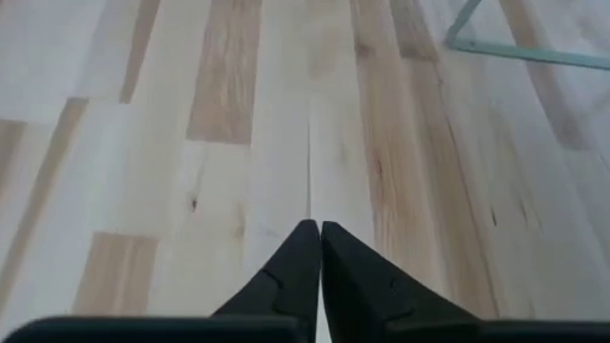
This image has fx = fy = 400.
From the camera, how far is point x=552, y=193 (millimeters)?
Approximately 317 millimeters.
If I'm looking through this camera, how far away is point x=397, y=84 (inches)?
Estimated at 13.6 inches.
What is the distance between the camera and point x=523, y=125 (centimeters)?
That's 35.0 centimeters.
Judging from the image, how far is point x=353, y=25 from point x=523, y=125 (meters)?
The distance is about 0.176 meters.
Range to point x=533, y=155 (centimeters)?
Roughly 33.4 centimeters from the viewpoint.
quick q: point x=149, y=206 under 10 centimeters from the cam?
No.
